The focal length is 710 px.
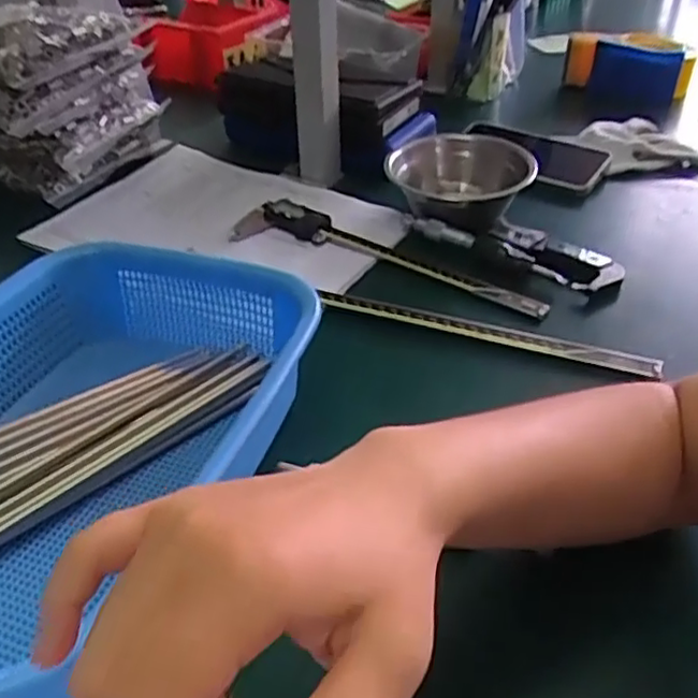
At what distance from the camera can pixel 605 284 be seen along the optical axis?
52.5cm

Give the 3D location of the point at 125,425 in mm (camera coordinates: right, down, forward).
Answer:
(-133, 46, 421)

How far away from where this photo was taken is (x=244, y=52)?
85.2 centimetres

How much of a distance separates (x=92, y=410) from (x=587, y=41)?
27.96 inches

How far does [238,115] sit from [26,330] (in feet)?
1.092

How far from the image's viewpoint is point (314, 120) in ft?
2.092

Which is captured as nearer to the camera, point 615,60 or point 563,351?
point 563,351

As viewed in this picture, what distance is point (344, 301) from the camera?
52.6 cm

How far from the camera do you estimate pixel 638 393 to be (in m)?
0.337

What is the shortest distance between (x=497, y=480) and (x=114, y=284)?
0.326 m

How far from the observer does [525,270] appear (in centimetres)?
54.6

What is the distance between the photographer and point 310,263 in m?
0.608

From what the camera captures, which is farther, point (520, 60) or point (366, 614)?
point (520, 60)

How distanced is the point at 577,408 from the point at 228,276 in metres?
0.236

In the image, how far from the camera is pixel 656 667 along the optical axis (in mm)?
371

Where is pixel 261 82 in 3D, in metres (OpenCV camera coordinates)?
(-0.086, -0.261, 0.694)

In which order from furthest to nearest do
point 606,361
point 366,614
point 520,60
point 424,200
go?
point 520,60
point 424,200
point 606,361
point 366,614

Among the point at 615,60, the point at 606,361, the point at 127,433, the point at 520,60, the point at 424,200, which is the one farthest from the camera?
the point at 520,60

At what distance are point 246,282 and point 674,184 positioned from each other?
1.431ft

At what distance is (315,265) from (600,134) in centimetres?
31.9

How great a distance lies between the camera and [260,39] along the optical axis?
32.73 inches

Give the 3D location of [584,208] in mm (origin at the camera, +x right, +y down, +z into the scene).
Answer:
(214, -127, 644)

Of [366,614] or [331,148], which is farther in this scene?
[331,148]
